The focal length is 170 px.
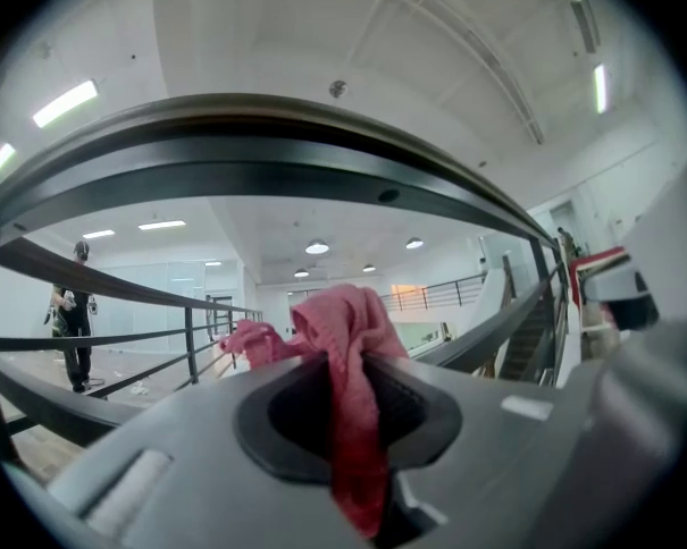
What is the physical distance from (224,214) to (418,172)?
7.808 feet

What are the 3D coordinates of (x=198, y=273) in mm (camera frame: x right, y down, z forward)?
(-3581, 12, 3449)

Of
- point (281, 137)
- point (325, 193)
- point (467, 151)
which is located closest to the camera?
point (281, 137)

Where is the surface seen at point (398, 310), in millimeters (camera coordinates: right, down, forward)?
(2257, 1488, 6863)

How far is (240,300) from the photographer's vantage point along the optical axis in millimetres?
3662

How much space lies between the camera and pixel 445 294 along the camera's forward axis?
5136 millimetres

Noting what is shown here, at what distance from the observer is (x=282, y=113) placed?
3.28 inches

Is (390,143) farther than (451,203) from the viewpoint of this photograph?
No

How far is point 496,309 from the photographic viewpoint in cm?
269.6

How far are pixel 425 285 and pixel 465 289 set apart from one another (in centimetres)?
146.1

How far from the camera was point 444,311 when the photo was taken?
5099mm

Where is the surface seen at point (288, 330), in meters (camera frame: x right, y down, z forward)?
(-2.104, 2.196, 6.299)

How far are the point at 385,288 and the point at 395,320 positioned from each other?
4.930 ft

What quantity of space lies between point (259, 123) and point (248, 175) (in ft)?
0.12

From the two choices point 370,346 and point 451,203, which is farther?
point 451,203

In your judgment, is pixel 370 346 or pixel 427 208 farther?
pixel 427 208

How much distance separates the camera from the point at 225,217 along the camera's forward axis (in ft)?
6.09

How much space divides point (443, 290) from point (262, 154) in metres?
6.15

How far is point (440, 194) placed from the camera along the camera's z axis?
15.2 centimetres

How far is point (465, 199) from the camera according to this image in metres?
0.17

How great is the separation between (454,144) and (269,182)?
11.299 feet

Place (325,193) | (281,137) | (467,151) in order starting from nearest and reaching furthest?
(281,137) → (325,193) → (467,151)

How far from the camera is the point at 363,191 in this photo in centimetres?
13.3
